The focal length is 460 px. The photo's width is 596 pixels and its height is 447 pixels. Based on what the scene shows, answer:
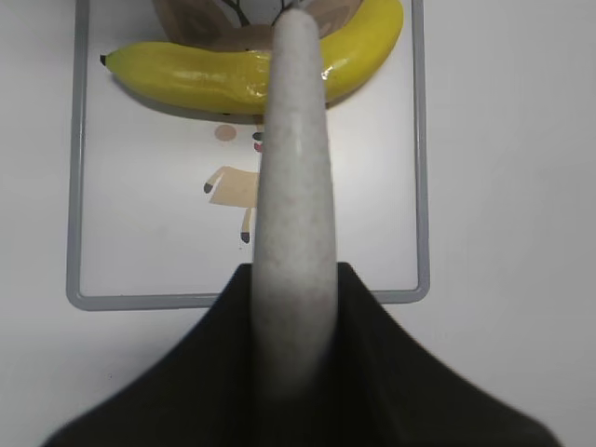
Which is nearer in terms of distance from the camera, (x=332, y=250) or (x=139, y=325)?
(x=332, y=250)

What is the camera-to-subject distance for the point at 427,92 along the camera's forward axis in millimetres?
307

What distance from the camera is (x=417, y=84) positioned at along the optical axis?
303 mm

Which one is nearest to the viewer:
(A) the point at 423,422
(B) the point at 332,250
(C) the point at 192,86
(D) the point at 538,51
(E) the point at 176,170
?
(A) the point at 423,422

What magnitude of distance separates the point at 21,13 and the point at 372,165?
0.242 metres

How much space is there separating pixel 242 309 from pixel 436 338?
232mm

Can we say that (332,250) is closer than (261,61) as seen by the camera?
Yes

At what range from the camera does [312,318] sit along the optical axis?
0.303 feet

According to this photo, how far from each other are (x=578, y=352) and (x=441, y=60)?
0.213 m

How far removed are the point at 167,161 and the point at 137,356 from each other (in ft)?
0.396

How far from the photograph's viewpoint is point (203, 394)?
0.066 m

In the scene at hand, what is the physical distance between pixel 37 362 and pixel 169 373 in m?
0.254

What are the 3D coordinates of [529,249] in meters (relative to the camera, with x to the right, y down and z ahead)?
(0.152, 0.028, 0.306)

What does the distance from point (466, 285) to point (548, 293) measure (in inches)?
2.19

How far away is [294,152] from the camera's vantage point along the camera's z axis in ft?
0.336

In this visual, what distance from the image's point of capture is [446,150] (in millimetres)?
306

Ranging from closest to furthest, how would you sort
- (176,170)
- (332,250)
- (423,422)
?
(423,422) < (332,250) < (176,170)

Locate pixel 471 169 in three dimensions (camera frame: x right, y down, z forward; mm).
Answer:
(115, -24, 306)

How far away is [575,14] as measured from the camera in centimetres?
32.0

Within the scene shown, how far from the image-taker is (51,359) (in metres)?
0.276

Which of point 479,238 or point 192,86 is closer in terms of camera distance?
point 192,86

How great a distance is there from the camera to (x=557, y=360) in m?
0.301

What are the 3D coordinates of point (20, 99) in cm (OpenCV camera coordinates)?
(-17.3, -6.6, 28.5)
